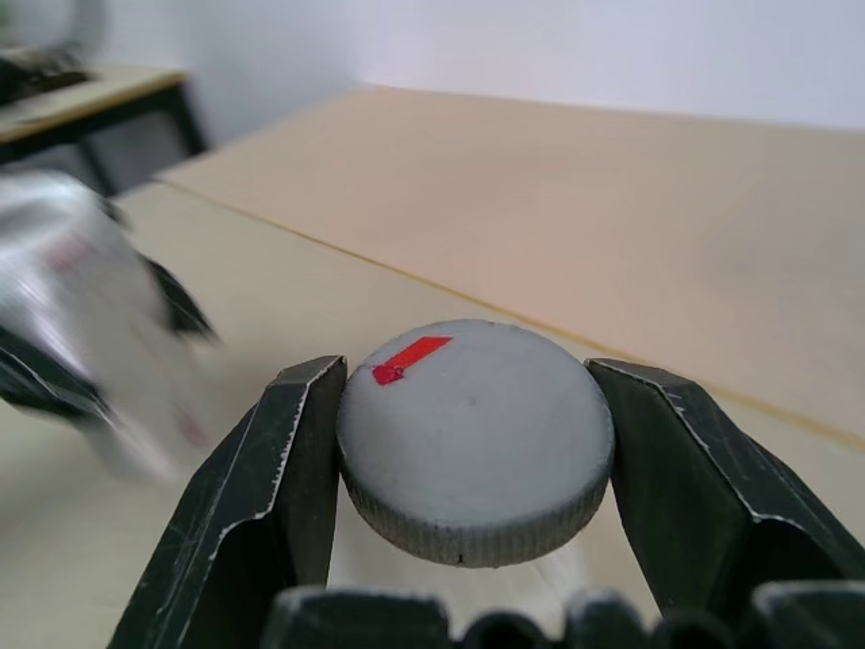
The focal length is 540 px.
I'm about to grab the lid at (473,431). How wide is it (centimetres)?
4.3cm
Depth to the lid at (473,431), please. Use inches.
3.3in
